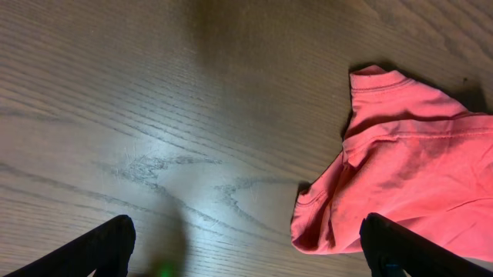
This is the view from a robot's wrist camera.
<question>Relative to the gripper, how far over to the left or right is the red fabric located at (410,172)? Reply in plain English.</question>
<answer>I'd say 16.0 cm to the right.</answer>
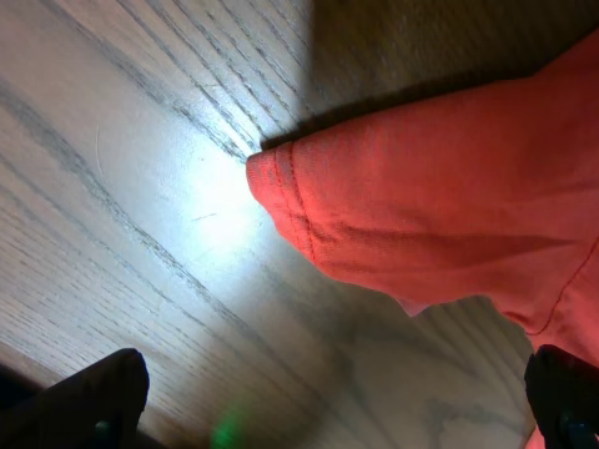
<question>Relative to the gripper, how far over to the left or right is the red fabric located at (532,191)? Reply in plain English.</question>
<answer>I'd say 7.6 cm to the right.</answer>
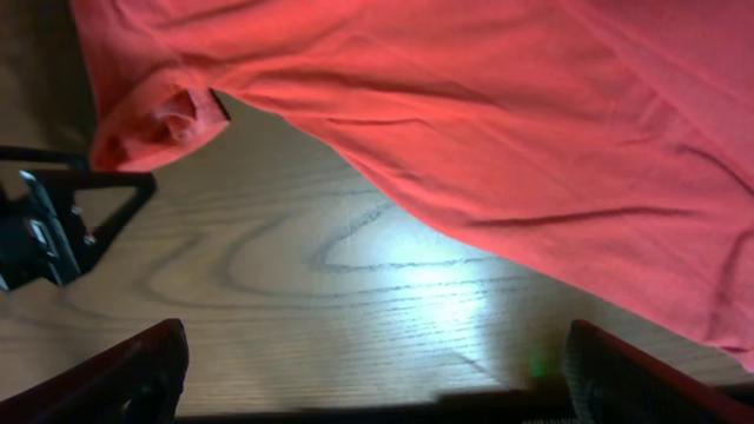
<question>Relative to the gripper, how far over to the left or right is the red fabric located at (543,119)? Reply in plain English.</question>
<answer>I'd say 11.2 cm to the right.</answer>
